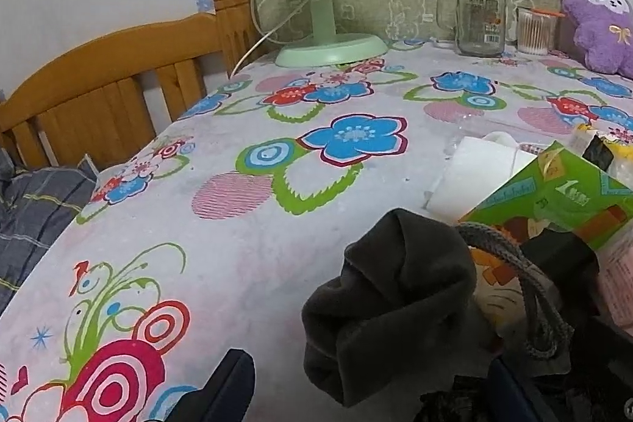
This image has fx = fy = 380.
Would tapping the wooden headboard at <87, 103> from the right move it closer to the middle of the image? no
After a horizontal flip (left swapped with right), which half of the image would the purple plush toy be in, right or left? left
To slide the purple plush toy toward the centre of the photo, which side of it should you push on, left or right? right
